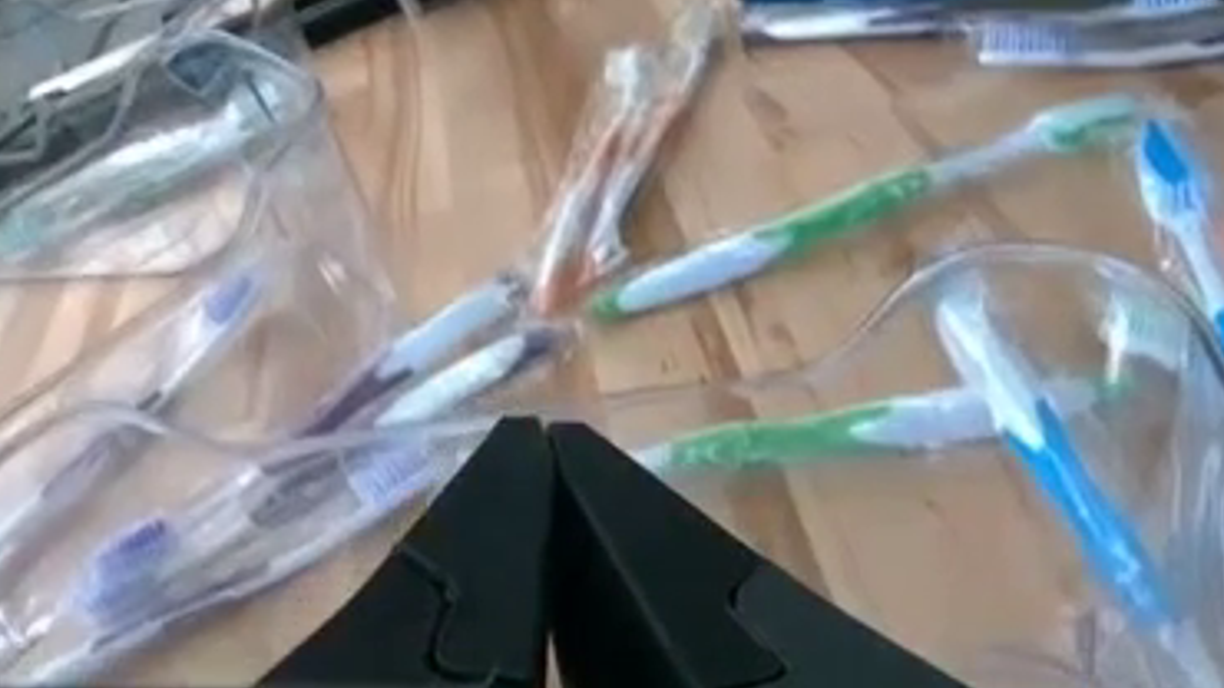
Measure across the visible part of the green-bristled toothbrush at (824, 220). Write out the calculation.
Physical span ≈ 19.3 cm
Edges: (591, 306), (1141, 105)
Span in the image = √((1141 - 591)² + (306 - 105)²) = 586 px
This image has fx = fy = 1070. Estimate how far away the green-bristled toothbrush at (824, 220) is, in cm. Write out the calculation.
Depth = focal length × physical span / span in the image = 1070 × 19.3 / 586 = 35.2 cm
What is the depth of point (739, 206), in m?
0.40
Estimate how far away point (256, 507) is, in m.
0.36
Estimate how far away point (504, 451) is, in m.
0.10
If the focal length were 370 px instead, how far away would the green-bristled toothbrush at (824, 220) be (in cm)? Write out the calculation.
Depth = focal length × physical span / span in the image = 370 × 19.3 / 586 = 12.2 cm
